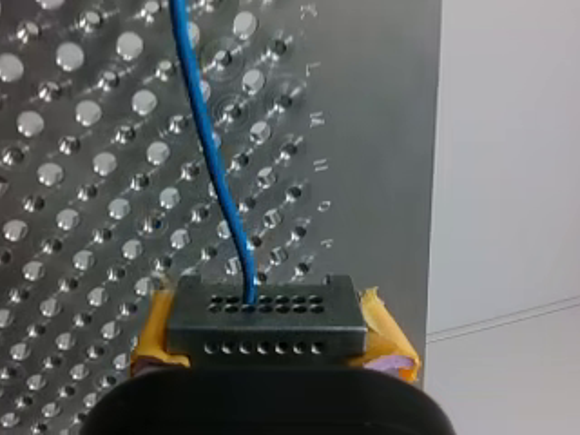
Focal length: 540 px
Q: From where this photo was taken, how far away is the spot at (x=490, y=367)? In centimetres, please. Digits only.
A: 98.0
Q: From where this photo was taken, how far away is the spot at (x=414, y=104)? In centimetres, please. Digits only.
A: 22.2
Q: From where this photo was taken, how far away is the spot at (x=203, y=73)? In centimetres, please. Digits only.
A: 19.5
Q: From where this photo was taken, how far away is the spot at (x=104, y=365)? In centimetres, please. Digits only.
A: 25.0
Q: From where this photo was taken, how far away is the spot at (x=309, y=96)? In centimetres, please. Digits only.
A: 20.9
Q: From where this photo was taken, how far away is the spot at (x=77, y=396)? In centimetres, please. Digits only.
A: 25.6
